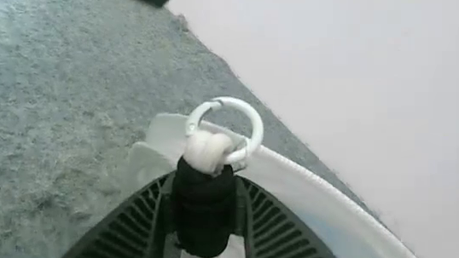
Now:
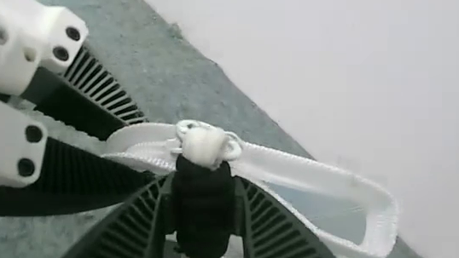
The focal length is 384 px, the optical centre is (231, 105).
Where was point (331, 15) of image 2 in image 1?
[346, 12]
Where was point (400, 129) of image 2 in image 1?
[415, 134]
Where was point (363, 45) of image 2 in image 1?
[379, 44]
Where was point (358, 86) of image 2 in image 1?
[372, 87]
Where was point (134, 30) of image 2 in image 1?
[138, 20]
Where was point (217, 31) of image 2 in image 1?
[224, 25]
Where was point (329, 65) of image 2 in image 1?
[342, 65]
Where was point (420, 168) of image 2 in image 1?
[434, 176]
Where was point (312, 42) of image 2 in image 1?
[325, 39]
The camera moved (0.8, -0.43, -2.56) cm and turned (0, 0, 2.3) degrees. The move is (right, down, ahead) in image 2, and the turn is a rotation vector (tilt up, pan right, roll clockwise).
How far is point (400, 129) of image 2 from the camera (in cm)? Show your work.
Match in image 1: (415, 134)
Lens distortion: small
With the camera's turn undone = (415, 134) rotated by (0, 0, -2.3) degrees = (416, 127)
Disparity in x = 416 - 400 = 16 px
Pixels from centre = 416 - 231 = 185 px
Depth = (focal length · move right - pixels from centre · move ahead) / disparity = (384 · 0.8 - 185 · (-2.56)) / 16 = (307.2 - (-473.6)) / 16 = 780.8 / 16 = 48.8 cm
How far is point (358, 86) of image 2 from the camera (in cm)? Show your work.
Match in image 1: (372, 87)
Lens distortion: small
With the camera's turn undone = (372, 87) rotated by (0, 0, -2.3) degrees = (371, 81)
Disparity in x = 371 - 358 = 13 px
Pixels from centre = 371 - 231 = 140 px
Depth = (focal length · move right - pixels from centre · move ahead) / disparity = (384 · 0.8 - 140 · (-2.56)) / 13 = (307.2 - (-358.4)) / 13 = 665.6 / 13 = 51.2 cm
